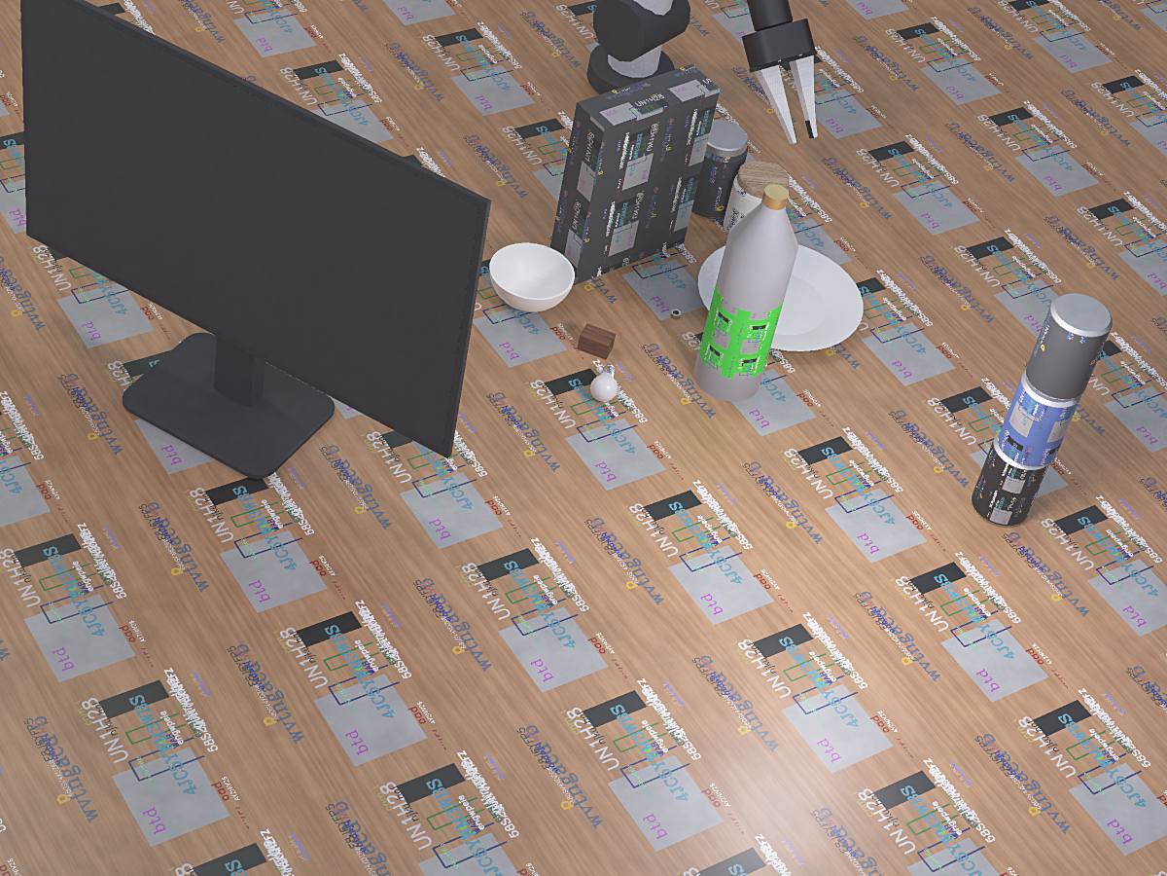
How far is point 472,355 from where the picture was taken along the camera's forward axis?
2.92 meters

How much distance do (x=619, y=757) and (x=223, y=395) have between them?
2.269 feet

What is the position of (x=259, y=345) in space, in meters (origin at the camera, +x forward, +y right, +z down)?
(2.687, -0.383, -0.110)

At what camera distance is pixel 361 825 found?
7.821ft

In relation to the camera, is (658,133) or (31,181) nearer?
(31,181)

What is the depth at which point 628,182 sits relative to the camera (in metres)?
2.97

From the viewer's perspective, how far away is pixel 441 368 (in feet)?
8.36

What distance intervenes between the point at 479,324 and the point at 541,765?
0.71m

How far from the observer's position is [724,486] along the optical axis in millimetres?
2823

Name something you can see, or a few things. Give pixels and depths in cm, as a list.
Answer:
- monitor (248, 241): 259.2 cm
- can (1035, 425): 271.8 cm

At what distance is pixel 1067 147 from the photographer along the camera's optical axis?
345.0 centimetres

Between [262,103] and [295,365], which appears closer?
[262,103]

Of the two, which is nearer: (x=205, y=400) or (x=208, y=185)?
(x=208, y=185)

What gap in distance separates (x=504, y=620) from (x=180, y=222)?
593 mm

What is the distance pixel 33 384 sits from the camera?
2.77 m

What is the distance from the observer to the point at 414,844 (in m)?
2.38

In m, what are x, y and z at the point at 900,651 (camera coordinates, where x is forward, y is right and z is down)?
(2.672, 0.372, 0.251)

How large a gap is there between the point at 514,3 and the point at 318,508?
3.682 ft
